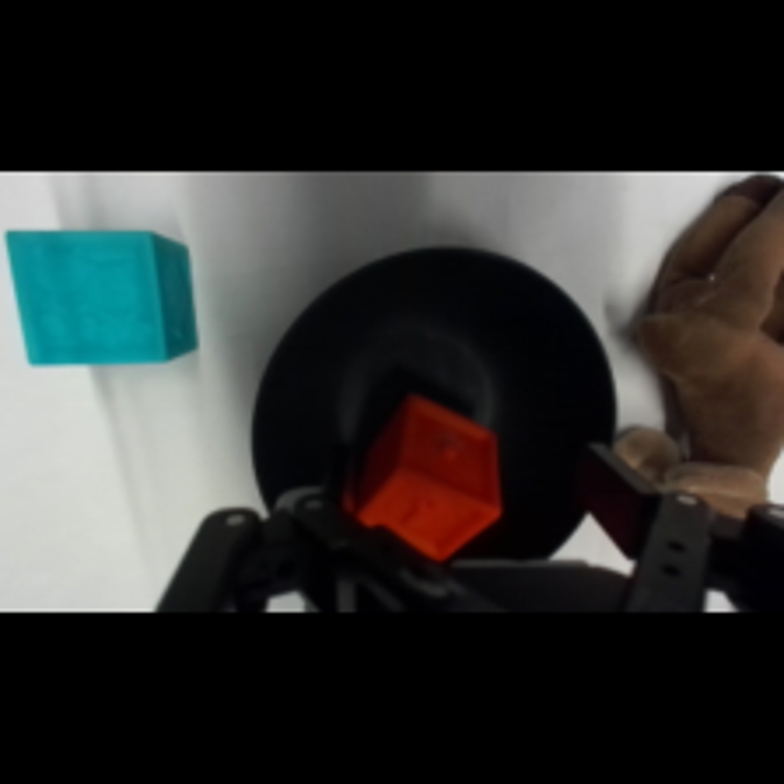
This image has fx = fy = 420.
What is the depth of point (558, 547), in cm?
22.0
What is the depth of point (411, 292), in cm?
23.0
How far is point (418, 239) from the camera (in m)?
0.243
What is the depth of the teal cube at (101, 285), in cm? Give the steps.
Actual size ~ 5.7 cm
Edge pixels: (101, 232), (101, 362)
Size in the image = 362 - 232 = 130 px
Distance from the camera = focal length * actual size / size in the image = 420 * 5.7 / 130 = 18.4 cm
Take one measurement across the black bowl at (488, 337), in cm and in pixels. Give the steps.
Actual size ~ 17.0 cm
Edge pixels: (277, 353), (609, 439)
Size in the image = sqrt((609 - 277)**2 + (439 - 353)**2) = 343 px
